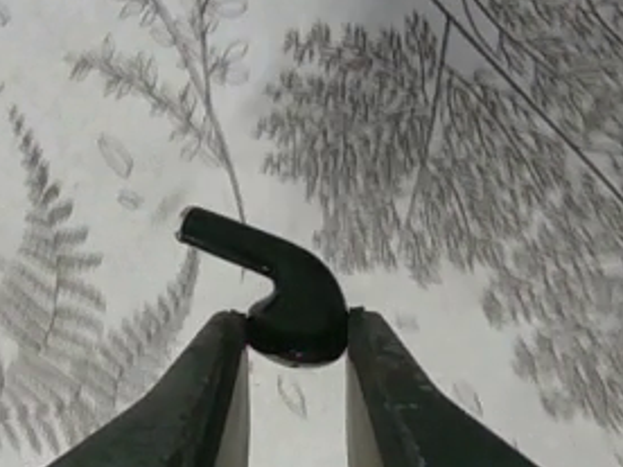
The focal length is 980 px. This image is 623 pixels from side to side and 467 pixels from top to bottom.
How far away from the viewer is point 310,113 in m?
0.171

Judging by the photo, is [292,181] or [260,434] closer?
[292,181]

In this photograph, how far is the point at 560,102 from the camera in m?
0.159

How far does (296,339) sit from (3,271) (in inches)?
3.49

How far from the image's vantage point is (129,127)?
0.182 meters

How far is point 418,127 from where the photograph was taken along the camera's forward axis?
0.167 metres

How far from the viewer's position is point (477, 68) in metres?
0.160

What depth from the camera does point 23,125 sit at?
0.187m

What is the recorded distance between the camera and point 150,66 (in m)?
0.175

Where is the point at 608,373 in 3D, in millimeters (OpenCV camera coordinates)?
(54, 25, 179)

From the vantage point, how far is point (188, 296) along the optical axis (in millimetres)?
195

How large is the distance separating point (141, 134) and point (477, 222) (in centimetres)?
6.4

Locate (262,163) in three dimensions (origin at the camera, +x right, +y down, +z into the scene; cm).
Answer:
(-0.9, -1.3, 17.8)

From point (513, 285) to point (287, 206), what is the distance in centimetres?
4.3

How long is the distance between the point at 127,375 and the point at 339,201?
0.214ft

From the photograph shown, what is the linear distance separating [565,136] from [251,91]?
54 mm

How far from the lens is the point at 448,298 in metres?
0.181

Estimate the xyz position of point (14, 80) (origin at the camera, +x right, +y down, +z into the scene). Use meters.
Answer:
(-0.056, -0.029, 0.183)

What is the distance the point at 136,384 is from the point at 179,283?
0.095ft
